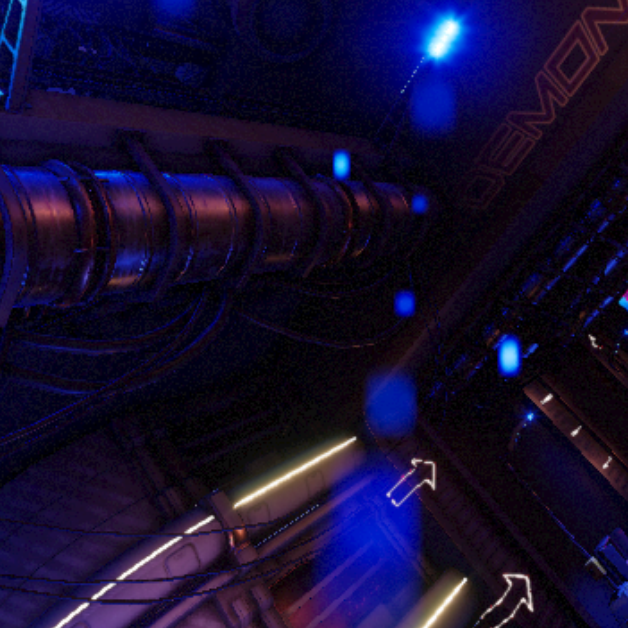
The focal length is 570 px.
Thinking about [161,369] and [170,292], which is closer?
[161,369]

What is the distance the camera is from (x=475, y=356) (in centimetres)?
1773

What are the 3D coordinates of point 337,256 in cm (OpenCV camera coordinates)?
(53, -117, 1133)

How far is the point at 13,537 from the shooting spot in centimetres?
1412

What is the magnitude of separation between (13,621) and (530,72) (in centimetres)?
1593

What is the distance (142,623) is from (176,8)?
19.4 m

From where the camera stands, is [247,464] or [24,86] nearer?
[24,86]

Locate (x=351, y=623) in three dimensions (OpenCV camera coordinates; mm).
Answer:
(1067, 7293, 14706)

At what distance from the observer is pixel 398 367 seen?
51.8 ft

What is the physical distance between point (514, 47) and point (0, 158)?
1025cm

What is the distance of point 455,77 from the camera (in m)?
13.2

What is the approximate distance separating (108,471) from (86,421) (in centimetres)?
134

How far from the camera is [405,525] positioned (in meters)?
16.6

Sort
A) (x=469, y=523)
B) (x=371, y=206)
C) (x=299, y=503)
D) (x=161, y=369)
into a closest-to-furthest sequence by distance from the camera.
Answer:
(x=161, y=369)
(x=371, y=206)
(x=299, y=503)
(x=469, y=523)

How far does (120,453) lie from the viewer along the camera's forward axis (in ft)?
49.0

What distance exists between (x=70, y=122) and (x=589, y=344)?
94.9 feet

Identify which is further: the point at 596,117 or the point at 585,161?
the point at 585,161

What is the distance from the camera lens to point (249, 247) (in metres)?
9.43

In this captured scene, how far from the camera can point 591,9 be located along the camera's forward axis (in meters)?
10.6

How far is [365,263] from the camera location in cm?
1226

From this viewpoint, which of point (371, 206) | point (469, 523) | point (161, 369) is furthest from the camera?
point (469, 523)

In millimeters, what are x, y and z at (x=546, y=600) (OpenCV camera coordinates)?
(6487, 7798, 15865)

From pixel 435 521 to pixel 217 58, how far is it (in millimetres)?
16284
